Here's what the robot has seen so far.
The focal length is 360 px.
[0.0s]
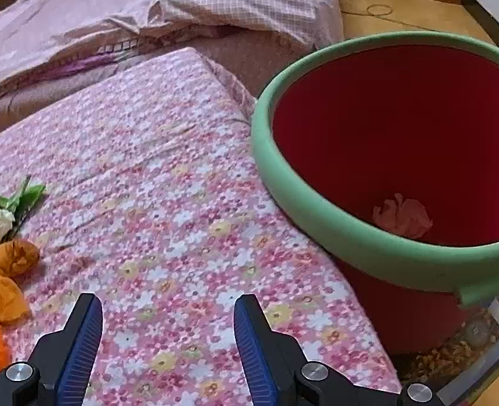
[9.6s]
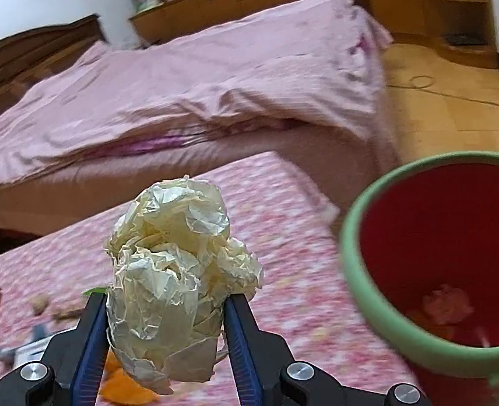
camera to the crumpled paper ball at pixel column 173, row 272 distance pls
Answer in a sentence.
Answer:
The crumpled paper ball at pixel column 173, row 272 has a depth from the camera of 10.1 cm.
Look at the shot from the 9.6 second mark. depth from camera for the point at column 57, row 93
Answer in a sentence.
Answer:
The camera is separated from the point at column 57, row 93 by 189.5 cm.
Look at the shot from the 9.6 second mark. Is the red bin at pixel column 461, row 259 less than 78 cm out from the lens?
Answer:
Yes.
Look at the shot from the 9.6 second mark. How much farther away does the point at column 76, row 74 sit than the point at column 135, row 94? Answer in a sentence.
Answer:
The depth offset of the point at column 76, row 74 relative to the point at column 135, row 94 is 76.0 cm.
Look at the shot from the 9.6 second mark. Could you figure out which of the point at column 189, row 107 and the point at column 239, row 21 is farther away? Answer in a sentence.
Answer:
Measured from the camera, the farther of the point at column 189, row 107 and the point at column 239, row 21 is the point at column 239, row 21.
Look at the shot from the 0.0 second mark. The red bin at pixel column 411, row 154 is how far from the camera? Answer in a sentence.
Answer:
The estimated depth of the red bin at pixel column 411, row 154 from the camera is 38.4 cm.
